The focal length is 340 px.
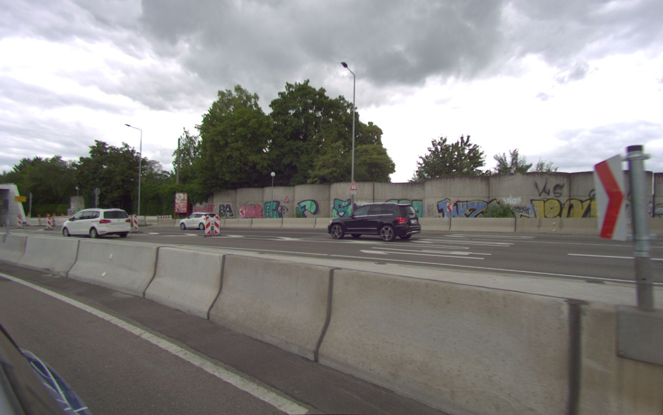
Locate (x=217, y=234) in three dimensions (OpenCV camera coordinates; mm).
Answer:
(-6406, 1589, 20294)

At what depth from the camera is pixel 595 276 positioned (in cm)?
684

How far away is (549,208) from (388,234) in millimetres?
13856

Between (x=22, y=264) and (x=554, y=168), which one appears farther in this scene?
(x=554, y=168)

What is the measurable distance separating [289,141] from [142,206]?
75.5ft

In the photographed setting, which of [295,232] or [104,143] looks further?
[104,143]

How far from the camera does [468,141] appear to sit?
3215 centimetres

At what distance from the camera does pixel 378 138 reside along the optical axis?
2002 inches

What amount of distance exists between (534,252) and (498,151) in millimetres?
16611

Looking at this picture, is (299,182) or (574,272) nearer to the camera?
(574,272)

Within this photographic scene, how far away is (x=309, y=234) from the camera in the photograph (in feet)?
69.0

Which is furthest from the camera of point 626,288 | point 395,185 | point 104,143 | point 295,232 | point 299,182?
point 104,143

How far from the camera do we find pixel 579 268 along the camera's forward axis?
764cm

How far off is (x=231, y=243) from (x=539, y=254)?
1184 centimetres

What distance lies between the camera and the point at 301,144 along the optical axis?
37.4 metres

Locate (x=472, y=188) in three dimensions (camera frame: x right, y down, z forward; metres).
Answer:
(10.48, -1.23, 24.69)

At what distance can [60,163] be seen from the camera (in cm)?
6877

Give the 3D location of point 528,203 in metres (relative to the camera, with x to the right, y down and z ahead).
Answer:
(13.16, -0.18, 22.47)

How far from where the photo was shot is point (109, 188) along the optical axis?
47669 millimetres

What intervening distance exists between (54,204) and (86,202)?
23.9 meters

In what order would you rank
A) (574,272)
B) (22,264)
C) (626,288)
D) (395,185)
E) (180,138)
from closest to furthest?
1. (626,288)
2. (574,272)
3. (22,264)
4. (395,185)
5. (180,138)

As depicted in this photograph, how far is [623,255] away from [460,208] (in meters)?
15.4

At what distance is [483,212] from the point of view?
24.7 m
